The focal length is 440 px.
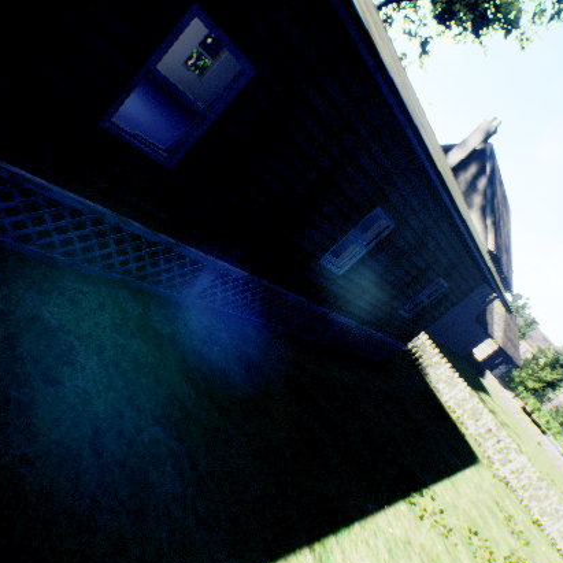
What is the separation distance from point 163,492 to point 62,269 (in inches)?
127

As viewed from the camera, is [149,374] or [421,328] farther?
[421,328]

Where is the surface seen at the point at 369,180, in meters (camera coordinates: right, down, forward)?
(1.55, -1.77, 7.70)

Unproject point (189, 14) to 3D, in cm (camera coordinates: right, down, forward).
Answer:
(-90, -263, 445)

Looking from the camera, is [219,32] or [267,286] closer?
[219,32]

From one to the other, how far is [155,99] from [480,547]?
14.6 meters

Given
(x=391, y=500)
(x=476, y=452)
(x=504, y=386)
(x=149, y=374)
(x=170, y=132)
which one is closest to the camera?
(x=149, y=374)

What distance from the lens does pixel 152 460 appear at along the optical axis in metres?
4.75

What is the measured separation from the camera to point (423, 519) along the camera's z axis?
8911mm

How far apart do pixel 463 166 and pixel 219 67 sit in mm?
18977

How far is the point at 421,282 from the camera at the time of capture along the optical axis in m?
12.1

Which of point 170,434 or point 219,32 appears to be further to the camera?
point 170,434

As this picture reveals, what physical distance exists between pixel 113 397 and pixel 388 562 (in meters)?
5.11

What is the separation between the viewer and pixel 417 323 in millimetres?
14458

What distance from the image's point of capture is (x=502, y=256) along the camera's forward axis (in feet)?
96.2

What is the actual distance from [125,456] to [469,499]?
1132 centimetres

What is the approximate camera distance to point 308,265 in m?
8.76

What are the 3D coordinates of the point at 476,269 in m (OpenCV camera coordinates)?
(6.02, -0.37, 13.35)

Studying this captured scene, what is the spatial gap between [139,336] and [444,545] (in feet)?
24.9

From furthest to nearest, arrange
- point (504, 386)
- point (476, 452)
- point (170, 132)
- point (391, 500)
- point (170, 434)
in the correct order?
point (504, 386)
point (476, 452)
point (170, 132)
point (391, 500)
point (170, 434)

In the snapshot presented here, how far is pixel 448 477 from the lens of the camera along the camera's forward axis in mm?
12212

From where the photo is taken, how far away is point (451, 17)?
27758 mm

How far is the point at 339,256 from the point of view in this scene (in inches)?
701
